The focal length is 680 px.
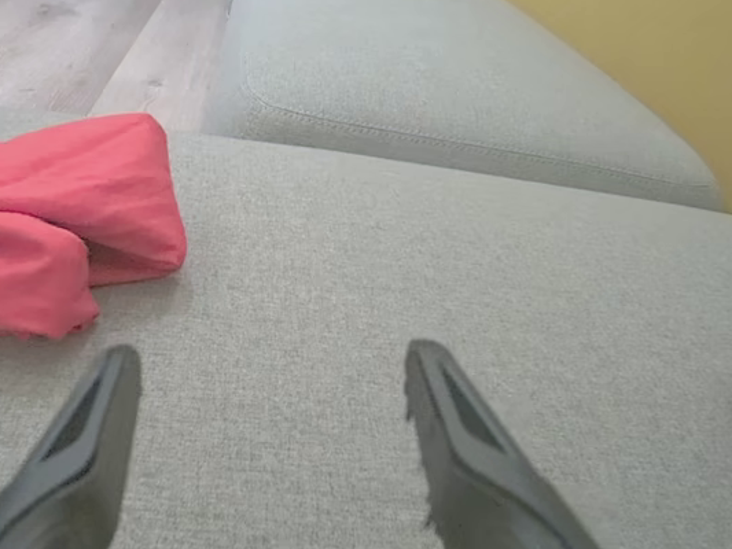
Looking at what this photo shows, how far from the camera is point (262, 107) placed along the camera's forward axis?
2.134 feet

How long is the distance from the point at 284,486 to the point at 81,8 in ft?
6.268

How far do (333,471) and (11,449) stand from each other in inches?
4.32

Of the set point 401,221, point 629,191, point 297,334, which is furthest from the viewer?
point 629,191

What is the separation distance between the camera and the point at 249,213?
36.3 cm

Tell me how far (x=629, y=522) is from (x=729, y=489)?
2.10 inches

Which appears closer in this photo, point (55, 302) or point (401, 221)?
point (55, 302)

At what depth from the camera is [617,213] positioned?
0.482m

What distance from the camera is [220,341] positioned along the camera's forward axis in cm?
27.3

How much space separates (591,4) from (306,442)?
1.085 m

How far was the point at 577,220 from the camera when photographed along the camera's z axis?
457mm

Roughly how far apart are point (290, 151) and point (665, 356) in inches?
9.82

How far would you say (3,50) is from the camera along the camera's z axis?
140.2cm

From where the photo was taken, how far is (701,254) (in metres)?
0.452

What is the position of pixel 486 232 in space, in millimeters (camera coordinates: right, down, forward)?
(68, -25, 408)

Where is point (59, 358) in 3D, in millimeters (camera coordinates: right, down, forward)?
(-118, 33, 245)

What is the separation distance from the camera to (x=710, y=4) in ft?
2.846

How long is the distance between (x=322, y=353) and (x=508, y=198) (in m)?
0.226

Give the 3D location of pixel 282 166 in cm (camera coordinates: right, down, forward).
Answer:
(-5.4, -6.9, 42.4)

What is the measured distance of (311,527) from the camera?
0.719 feet

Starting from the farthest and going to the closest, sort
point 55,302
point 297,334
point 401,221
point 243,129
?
point 243,129 → point 401,221 → point 297,334 → point 55,302

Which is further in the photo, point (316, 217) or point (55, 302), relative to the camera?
point (316, 217)
